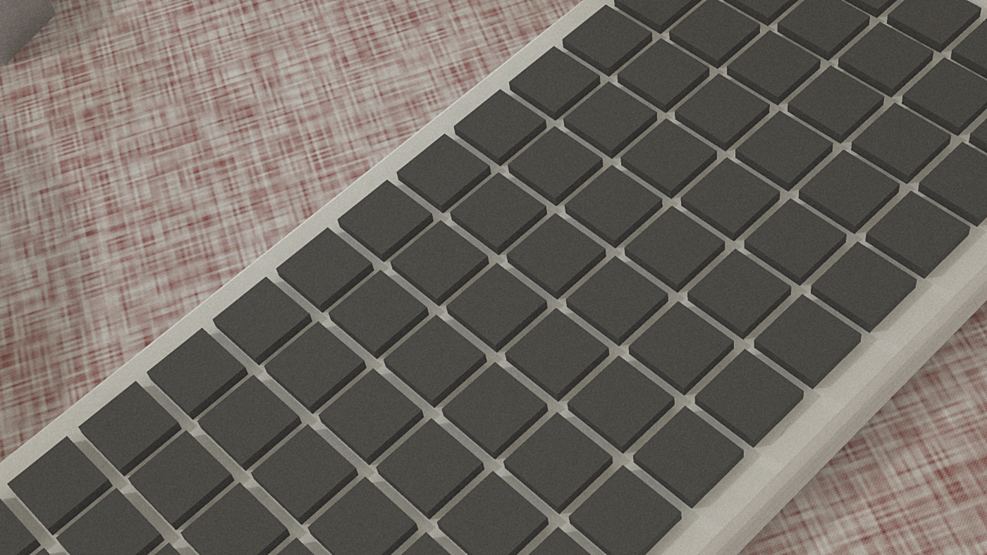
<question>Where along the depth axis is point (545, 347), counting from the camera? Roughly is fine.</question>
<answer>approx. 34 centimetres</answer>
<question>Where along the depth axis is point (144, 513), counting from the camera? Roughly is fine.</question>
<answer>approx. 33 centimetres</answer>
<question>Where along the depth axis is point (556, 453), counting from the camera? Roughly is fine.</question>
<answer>approx. 32 centimetres</answer>
